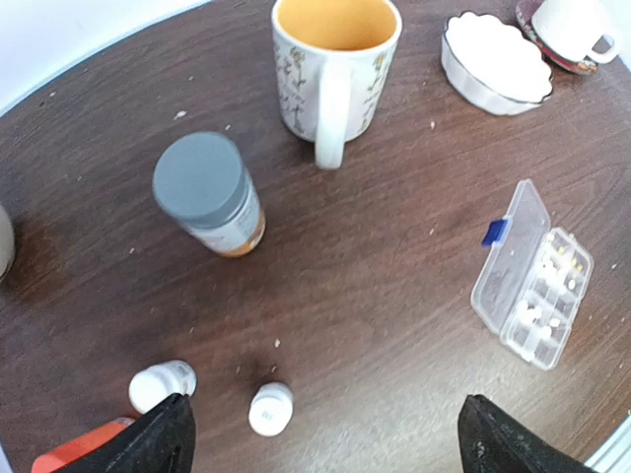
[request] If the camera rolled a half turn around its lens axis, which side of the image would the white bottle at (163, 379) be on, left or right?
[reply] right
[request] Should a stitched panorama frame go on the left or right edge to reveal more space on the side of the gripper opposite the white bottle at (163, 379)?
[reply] right
